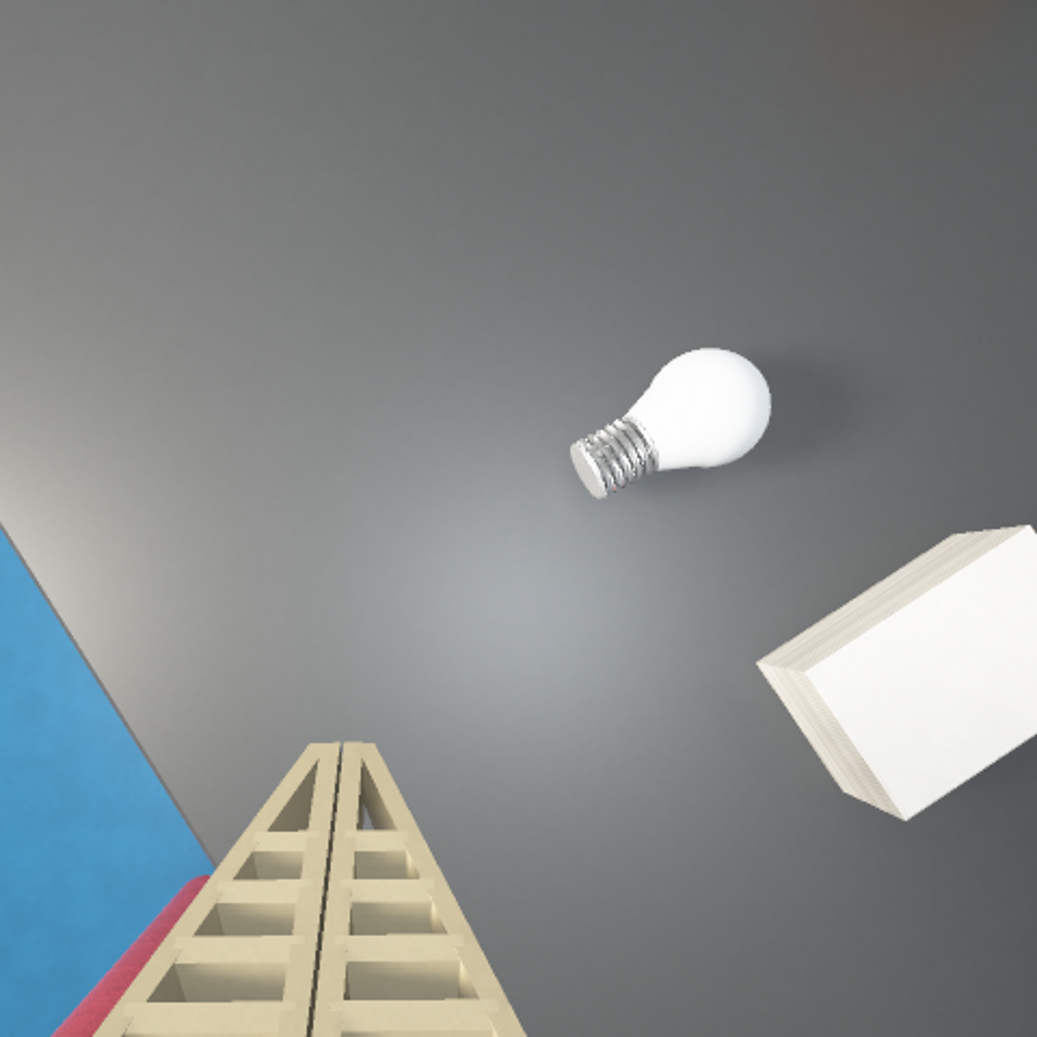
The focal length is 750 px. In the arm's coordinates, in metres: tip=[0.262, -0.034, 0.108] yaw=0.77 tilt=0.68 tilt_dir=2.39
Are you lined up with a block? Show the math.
Block: at (943, 668)
Going straight down, the gripper lands at: (383, 693)
Gap right in the picture ≈ 0.134 m
Gap up in the picture ≈ 0.009 m
Picture right, in the arm's axes = (cos(yaw), sin(yaw)) = (cos(0.77), sin(0.77)) = (0.718, 0.696)
Picture up, in the arm's axes = (-sin(yaw), cos(yaw)) = (-0.696, 0.718)
Move = gap right × picture right + gap up × picture up = 0.134 × (0.718, 0.696) + 0.009 × (-0.696, 0.718) = (0.090, 0.100) m
Goal = tip + move = (0.262, -0.034) + (0.090, 0.100) = (0.352, 0.066) m
Length of the move = √(0.090² + 0.100²) = 0.135 m
Lined up (within 0.02 m)? 0.135 ≥ 0.02, so no
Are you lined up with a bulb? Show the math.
Bulb: at (679, 422)
Going straight down, the gripper lands at: (383, 693)
Gap right in the picture ≈ 0.075 m
Gap up in the picture ≈ 0.069 m
Picture right, in the arm's axes = (cos(yaw), sin(yaw)) = (cos(0.77), sin(0.77)) = (0.718, 0.696)
Picture up, in the arm's axes = (-sin(yaw), cos(yaw)) = (-0.696, 0.718)
Move = gap right × picture right + gap up × picture up = 0.075 × (0.718, 0.696) + 0.069 × (-0.696, 0.718) = (0.006, 0.102) m
Goal = tip + move = (0.262, -0.034) + (0.006, 0.102) = (0.268, 0.068) m
Length of the move = √(0.006² + 0.102²) = 0.102 m
Lined up (within 0.02 m)? 0.102 ≥ 0.02, so no
